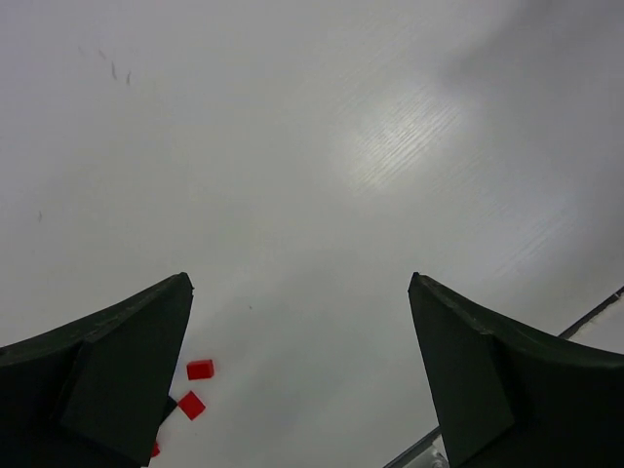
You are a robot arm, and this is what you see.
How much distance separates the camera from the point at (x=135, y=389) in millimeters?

103

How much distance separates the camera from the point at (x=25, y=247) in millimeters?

398

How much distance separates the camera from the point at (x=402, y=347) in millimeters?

372

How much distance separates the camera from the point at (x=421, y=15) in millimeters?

356

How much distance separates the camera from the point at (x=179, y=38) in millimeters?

375

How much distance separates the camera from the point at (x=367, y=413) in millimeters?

379

